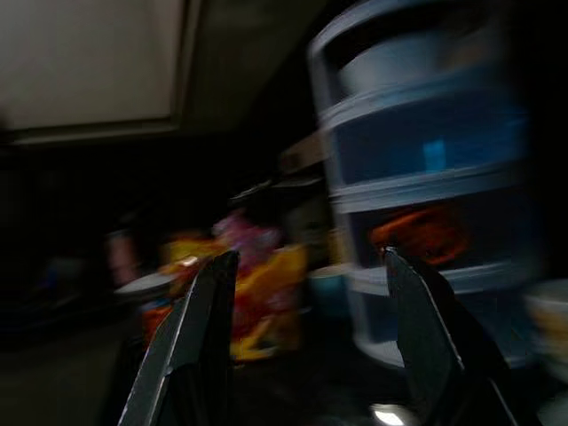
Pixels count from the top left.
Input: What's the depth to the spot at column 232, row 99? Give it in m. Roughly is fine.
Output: Approximately 1.07 m.
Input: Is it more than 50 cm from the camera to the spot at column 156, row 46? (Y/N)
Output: Y
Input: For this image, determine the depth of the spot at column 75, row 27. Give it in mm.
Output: The camera is 847 mm from the spot at column 75, row 27.
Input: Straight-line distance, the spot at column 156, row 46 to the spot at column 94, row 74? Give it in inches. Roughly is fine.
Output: The distance is about 9 in.
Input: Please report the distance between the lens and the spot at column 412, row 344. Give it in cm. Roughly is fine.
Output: Its depth is about 9 cm.
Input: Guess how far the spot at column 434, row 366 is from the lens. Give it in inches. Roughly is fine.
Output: Somewhere near 3 in.
